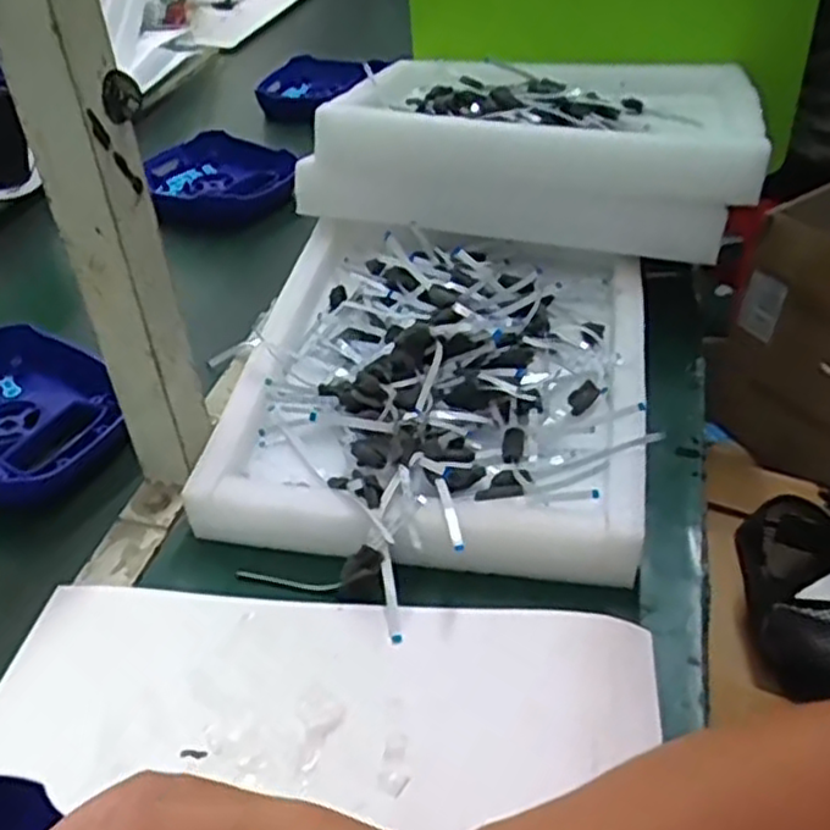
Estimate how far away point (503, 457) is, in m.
0.573
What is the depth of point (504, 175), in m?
0.702
